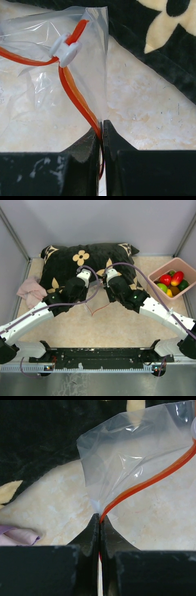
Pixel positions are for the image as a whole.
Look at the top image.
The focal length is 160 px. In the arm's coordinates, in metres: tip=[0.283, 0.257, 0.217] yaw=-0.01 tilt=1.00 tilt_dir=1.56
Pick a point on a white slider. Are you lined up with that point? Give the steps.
White slider: pixel (65, 49)
Spot straight below the gripper: (103, 120)
Offset right in the image ≈ -0.022 m
Offset up in the image ≈ 0.043 m
Image right, in the arm's axes = (cos(yaw), sin(yaw)) = (cos(-0.01), sin(-0.01)) = (1.000, -0.010)
Image up, in the arm's axes = (-sin(yaw), cos(yaw)) = (0.010, 1.000)
Move = offset right × image right + offset up × image up = -0.022 × (1.000, -0.010) + 0.043 × (0.010, 1.000) = (-0.022, 0.043) m
New position = tip + move = (0.283, 0.257) + (-0.022, 0.043) = (0.261, 0.300) m
Distance to move = √((-0.022)² + 0.043²) = 0.048 m
Lined up (within 0.02 m)? 0.048 ≥ 0.02, so no
